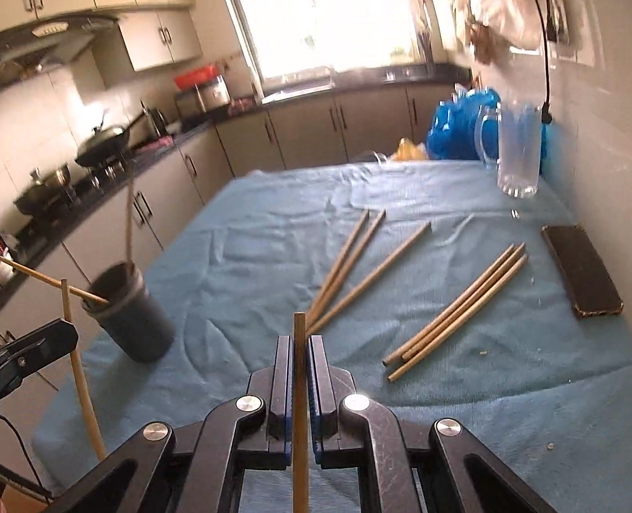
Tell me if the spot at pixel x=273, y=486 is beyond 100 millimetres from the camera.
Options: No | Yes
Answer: Yes
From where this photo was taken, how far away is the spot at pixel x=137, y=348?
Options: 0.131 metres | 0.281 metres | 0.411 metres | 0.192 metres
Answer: 0.281 metres
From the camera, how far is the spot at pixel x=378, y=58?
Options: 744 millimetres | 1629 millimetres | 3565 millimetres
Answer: 1629 millimetres
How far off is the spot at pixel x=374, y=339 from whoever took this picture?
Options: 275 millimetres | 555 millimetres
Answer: 275 millimetres
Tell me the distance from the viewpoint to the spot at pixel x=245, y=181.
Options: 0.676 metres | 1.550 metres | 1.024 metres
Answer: 0.676 metres
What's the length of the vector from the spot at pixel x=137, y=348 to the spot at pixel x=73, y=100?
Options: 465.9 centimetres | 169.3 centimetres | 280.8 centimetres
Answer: 169.3 centimetres
